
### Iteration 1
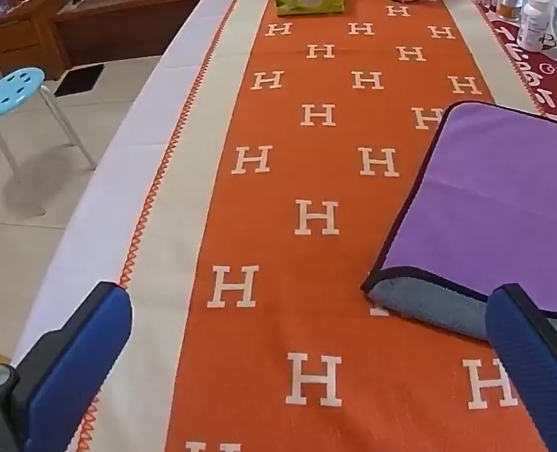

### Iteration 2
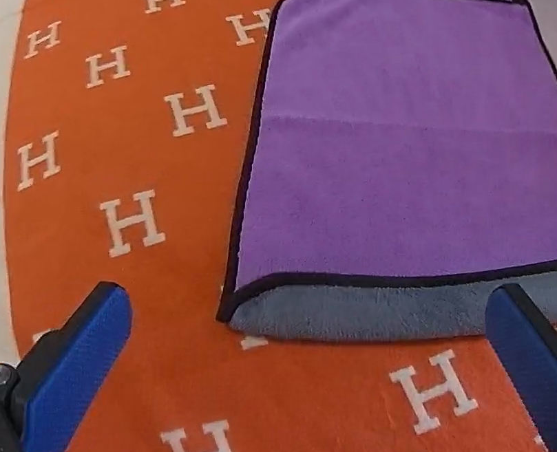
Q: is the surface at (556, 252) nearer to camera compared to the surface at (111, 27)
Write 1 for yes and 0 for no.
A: 1
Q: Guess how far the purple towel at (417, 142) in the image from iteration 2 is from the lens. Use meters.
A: 0.314 m
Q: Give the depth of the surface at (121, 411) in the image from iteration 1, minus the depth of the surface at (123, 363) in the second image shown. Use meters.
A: 0.070 m
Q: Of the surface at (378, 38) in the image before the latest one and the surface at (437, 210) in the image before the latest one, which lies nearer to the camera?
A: the surface at (437, 210) in the image before the latest one
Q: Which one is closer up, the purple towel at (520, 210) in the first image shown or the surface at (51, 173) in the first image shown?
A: the purple towel at (520, 210) in the first image shown
